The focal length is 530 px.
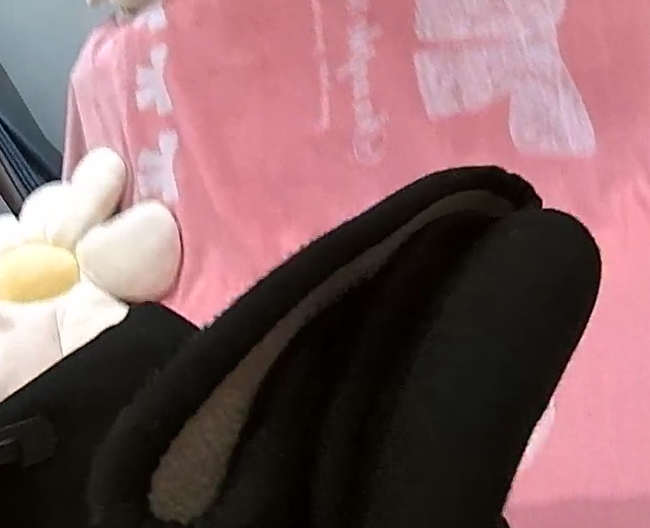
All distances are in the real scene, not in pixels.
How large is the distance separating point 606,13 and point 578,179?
0.206 m

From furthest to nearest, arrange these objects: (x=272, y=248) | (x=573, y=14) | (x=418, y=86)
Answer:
(x=272, y=248), (x=418, y=86), (x=573, y=14)

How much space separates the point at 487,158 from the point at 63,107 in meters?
1.062

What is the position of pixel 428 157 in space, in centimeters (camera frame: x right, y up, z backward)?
(12.3, 13.0, -61.9)

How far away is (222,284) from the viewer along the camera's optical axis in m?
0.765

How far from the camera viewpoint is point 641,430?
11.49 inches

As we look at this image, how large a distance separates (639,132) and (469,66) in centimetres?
21.3

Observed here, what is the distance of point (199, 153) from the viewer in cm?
77.8

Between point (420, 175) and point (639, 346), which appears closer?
point (639, 346)

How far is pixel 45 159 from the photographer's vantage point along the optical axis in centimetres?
119.7

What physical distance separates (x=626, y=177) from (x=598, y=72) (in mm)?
123

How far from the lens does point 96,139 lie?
91.4 cm

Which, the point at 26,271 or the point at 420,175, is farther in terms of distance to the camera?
the point at 26,271

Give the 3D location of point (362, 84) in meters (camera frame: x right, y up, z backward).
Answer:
(0.046, 0.232, -0.650)

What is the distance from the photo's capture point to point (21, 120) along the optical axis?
118.7 centimetres

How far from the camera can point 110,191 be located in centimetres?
85.2

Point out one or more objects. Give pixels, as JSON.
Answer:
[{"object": "pants", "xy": [362, 423]}]

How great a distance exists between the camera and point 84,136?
0.953m
